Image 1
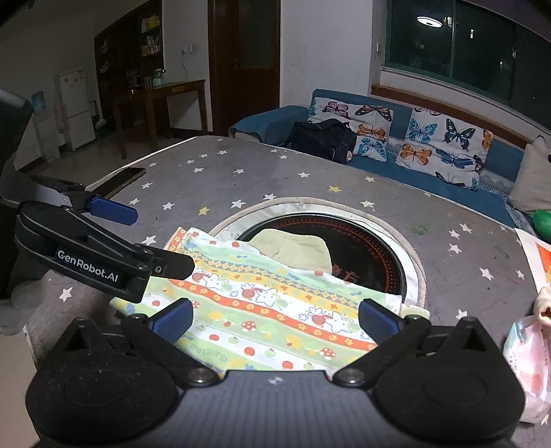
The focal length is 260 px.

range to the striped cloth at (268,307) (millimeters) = 242
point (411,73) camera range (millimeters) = 1763
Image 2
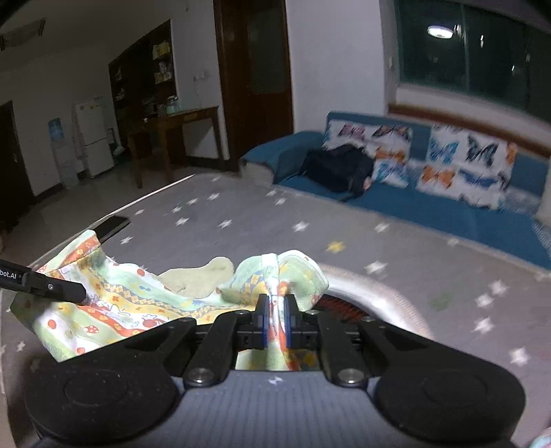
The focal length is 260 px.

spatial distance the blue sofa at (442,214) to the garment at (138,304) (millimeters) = 1312
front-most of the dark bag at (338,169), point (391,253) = point (391,253)
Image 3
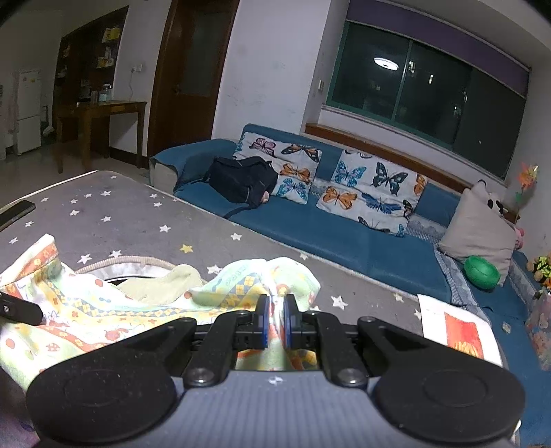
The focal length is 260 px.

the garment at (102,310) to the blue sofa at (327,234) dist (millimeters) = 1201
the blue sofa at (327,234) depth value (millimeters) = 1310
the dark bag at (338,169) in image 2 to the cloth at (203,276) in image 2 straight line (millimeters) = 1140
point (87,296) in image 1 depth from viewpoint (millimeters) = 263
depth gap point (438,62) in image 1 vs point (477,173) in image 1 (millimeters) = 371
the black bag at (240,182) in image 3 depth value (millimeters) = 1371
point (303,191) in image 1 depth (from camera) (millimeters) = 472
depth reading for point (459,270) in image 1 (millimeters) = 305
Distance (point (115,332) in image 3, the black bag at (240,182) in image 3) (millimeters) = 1264
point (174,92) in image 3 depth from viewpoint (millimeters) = 2281
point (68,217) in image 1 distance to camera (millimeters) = 99
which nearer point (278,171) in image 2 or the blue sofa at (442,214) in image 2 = blue sofa at (442,214) in image 2
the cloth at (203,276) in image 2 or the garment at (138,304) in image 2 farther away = cloth
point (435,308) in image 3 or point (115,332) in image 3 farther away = point (435,308) in image 3
